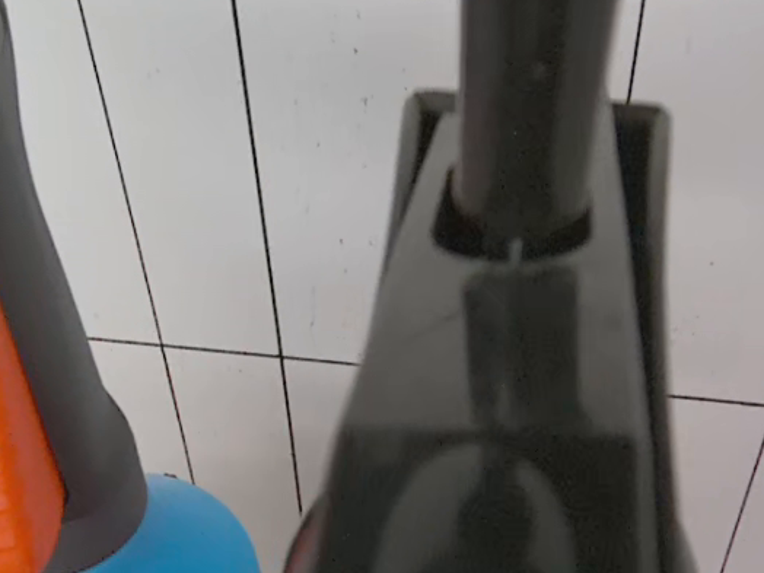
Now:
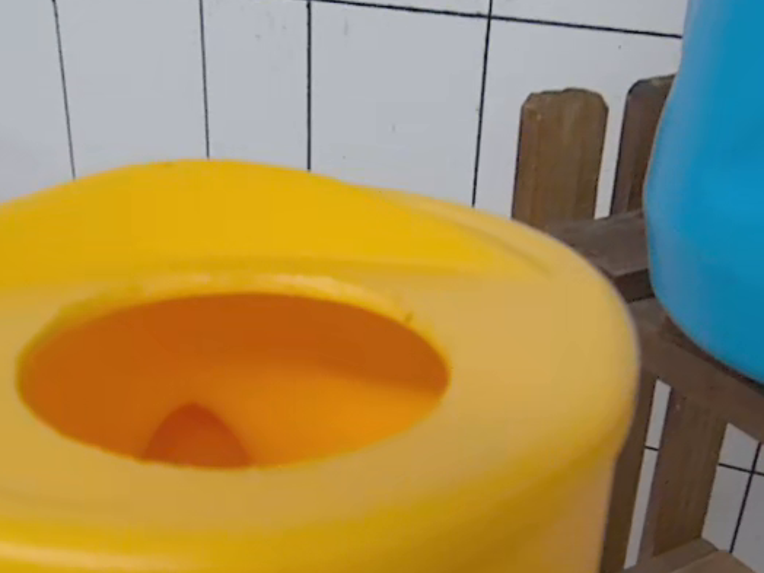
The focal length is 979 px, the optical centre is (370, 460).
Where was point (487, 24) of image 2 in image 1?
hidden
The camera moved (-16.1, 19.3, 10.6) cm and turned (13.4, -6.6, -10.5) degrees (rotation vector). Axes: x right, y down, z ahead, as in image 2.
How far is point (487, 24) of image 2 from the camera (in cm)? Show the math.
In image 1: hidden, so can't triangulate
Depth ~ 38.7 cm
